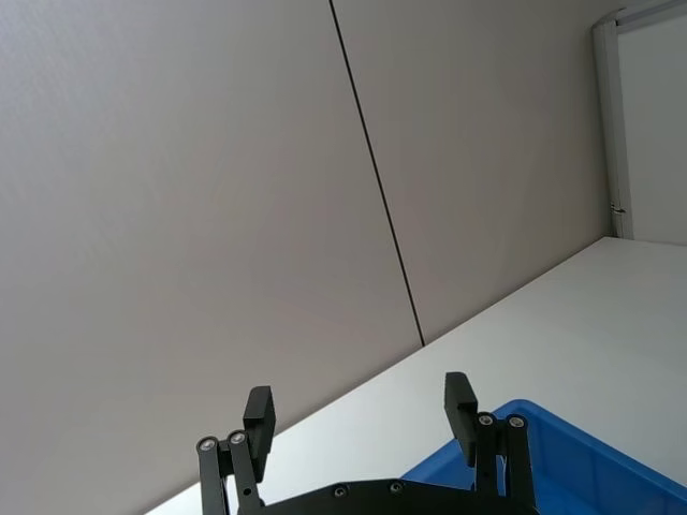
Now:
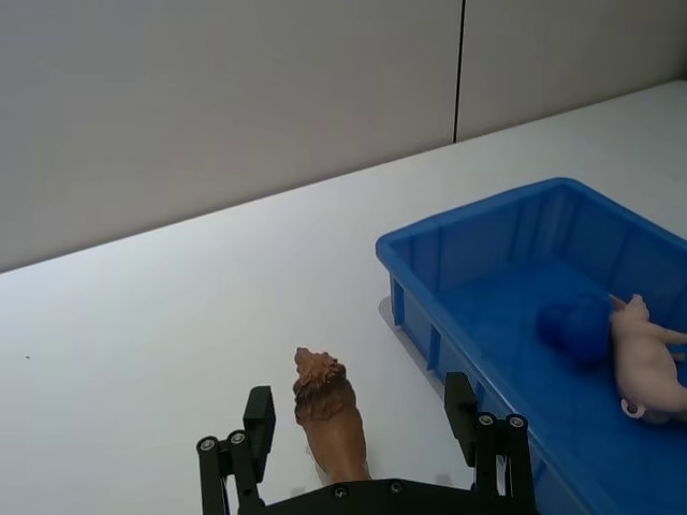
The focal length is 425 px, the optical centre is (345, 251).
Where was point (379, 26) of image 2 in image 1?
[327, 277]
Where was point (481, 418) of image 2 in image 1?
on the gripper
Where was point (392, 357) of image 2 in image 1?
out of view
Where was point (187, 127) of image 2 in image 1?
[168, 410]
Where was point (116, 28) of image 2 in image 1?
[98, 349]
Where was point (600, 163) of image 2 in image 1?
[559, 344]
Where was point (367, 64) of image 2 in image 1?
[324, 309]
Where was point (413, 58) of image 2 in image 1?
[364, 292]
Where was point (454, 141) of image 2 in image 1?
[423, 344]
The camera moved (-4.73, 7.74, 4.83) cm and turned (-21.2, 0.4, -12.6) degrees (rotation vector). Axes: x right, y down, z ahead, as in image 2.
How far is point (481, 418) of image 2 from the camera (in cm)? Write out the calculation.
Match in image 1: it moves with the camera, so can't triangulate
Depth by eye ≈ 15.4 cm
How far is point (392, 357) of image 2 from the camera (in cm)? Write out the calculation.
Match in image 1: out of view, so can't triangulate
Depth by eye ≈ 30.1 cm
